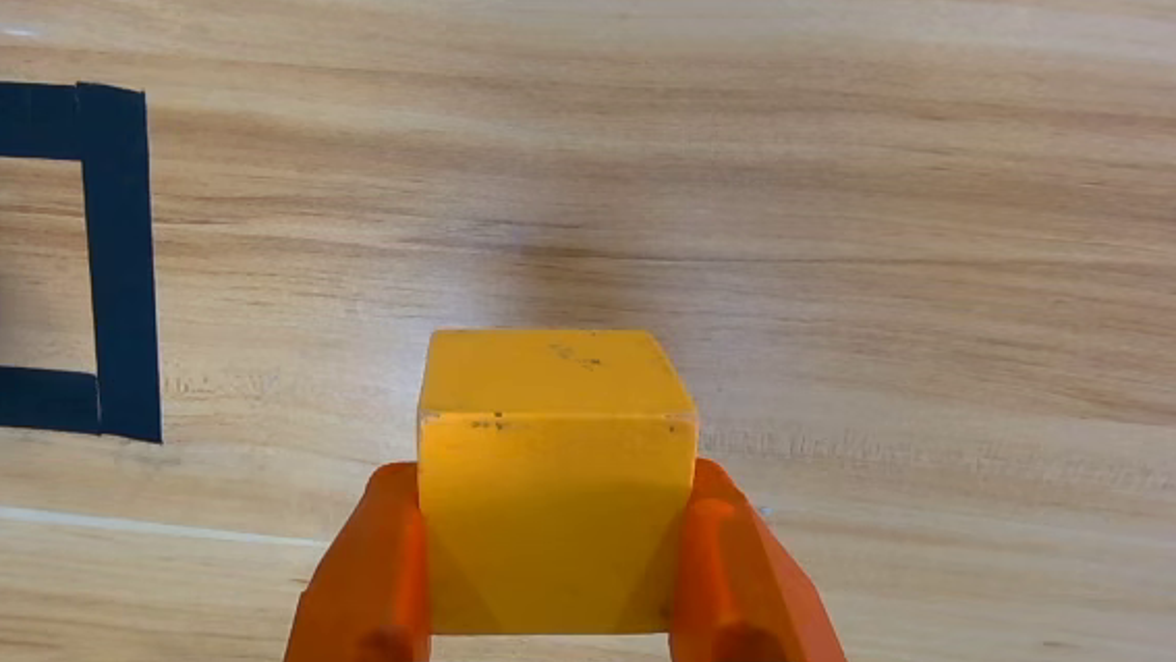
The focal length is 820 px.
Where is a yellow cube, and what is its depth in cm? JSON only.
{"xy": [556, 434], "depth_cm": 12.0}
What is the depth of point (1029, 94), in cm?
20.5
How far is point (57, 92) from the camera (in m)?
0.224
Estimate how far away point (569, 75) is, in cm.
21.2
